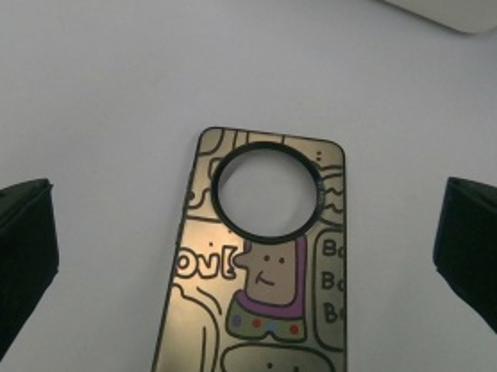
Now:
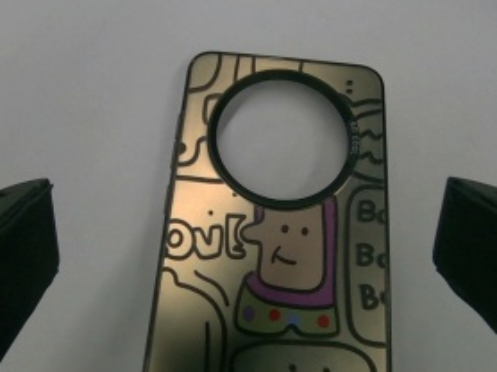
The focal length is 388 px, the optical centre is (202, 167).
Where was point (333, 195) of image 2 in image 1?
[304, 234]
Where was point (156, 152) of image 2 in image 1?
[171, 199]
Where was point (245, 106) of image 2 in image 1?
[241, 168]
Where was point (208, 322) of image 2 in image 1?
[205, 327]
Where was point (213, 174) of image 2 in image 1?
[214, 215]
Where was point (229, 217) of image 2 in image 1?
[225, 247]
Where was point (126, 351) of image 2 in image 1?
[139, 351]
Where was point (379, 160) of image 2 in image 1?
[340, 210]
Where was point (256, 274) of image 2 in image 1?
[243, 291]
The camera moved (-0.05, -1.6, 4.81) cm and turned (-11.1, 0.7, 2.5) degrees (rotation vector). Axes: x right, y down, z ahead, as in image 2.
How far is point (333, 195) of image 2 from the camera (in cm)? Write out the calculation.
In image 1: (304, 234)
Lens distortion: small
Corrected for the turn = (304, 234) rotated by (11.1, -0.7, -2.5) degrees = (299, 154)
Parallax in y = 154 - 195 = -41 px
Pixels from centre = 154 - 167 = -13 px
Depth = (focal length · move down - pixels from centre · move ahead) / parallax = (388 · (-1.6) - (-13) · 4.81) / (-41) = (-620.8 - (-62.53)) / (-41) = -558.27 / (-41) = 13.6 cm
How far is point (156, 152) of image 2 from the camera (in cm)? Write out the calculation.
In image 1: (171, 199)
Lens distortion: small
Corrected for the turn = (171, 199) rotated by (11.1, -0.7, -2.5) degrees = (166, 125)
Parallax in y = 125 - 152 = -27 px
Pixels from centre = 125 - 167 = -42 px
Depth = (focal length · move down - pixels from centre · move ahead) / parallax = (388 · (-1.6) - (-42) · 4.81) / (-27) = (-620.8 - (-202.02)) / (-27) = -418.78 / (-27) = 15.5 cm
